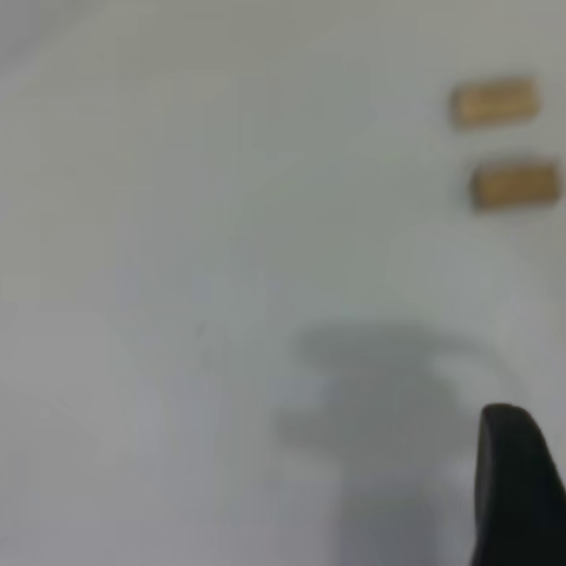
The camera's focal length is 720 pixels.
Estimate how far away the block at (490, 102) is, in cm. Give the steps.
Actual size ≈ 6.6 cm
Edge pixels: (454, 108), (537, 96)
Size in pixels = √((537 - 454)² + (108 - 96)²) = 84 px
Distance = focal length × actual size / size in pixels = 720 × 6.6 / 84 = 56.6 cm
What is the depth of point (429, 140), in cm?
60.3
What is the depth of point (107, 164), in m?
0.633
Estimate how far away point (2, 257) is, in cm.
63.5
